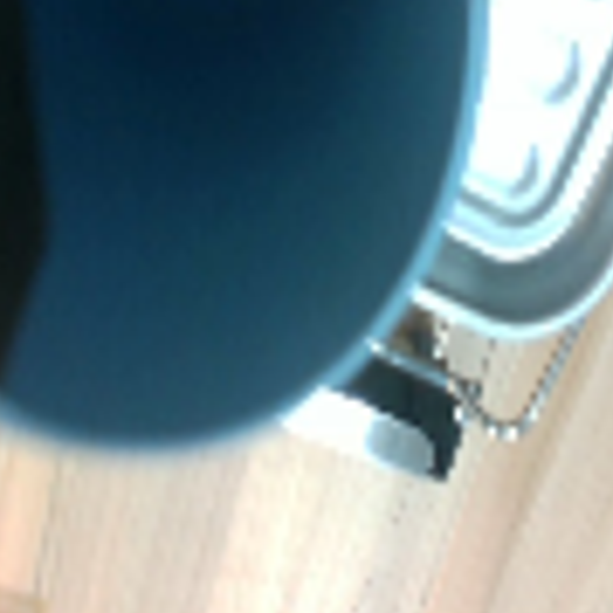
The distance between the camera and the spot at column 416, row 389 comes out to 32 centimeters.
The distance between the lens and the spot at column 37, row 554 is 39 centimeters.
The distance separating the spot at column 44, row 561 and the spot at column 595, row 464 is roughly 25 centimeters.
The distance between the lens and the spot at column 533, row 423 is 37 centimeters.
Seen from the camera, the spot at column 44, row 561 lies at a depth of 39 centimeters.
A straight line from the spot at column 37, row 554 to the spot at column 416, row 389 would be 19 centimeters long.
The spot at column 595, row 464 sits 39 centimeters from the camera.
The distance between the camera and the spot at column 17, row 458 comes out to 37 centimeters.
